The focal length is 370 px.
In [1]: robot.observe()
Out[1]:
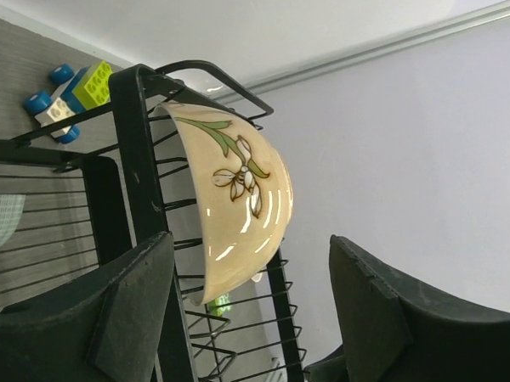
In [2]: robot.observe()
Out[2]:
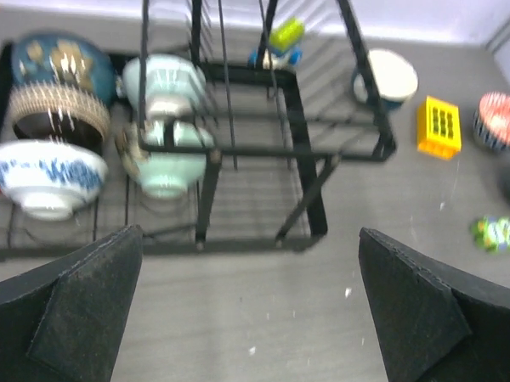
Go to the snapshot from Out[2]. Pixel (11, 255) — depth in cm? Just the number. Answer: 40.7
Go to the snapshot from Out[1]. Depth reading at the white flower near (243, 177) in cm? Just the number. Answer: 17.5
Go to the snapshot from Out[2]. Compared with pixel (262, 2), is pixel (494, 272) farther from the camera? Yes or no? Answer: no
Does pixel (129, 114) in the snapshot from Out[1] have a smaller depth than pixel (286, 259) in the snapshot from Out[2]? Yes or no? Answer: yes
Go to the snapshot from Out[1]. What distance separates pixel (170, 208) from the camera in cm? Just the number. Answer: 18.3
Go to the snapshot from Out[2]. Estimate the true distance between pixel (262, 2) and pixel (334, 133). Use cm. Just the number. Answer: 29.1
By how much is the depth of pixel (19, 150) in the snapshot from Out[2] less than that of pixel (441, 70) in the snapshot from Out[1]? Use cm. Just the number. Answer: 47.4
